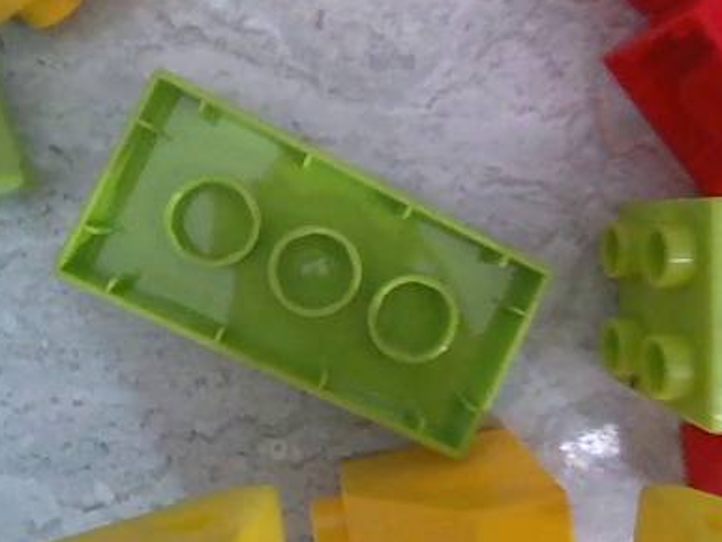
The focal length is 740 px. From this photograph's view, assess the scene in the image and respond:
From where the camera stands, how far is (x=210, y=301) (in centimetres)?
11.1

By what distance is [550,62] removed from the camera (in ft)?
0.393

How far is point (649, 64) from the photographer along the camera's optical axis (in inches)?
4.37

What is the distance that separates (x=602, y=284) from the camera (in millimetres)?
123

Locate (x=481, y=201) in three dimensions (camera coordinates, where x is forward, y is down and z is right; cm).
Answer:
(12.1, -1.2, 2.0)

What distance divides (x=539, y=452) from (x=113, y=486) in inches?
2.72

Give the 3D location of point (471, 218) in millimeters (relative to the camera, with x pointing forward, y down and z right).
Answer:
(121, -9, 18)

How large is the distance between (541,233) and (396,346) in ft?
0.105

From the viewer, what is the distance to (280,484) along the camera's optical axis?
12.2 centimetres

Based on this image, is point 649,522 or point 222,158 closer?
point 649,522

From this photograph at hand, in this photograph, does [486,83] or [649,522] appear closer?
[649,522]

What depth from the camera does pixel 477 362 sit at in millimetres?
114

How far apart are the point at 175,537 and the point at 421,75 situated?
0.077 meters

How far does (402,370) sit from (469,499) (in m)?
0.024

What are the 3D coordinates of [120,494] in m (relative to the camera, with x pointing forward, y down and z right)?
(0.121, 0.035, -0.037)

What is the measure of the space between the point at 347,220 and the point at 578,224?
0.040m

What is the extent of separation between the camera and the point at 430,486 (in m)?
0.104

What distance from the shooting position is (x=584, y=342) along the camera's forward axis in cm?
12.3

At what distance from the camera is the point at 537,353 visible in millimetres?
123

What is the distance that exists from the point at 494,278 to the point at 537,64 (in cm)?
3.7
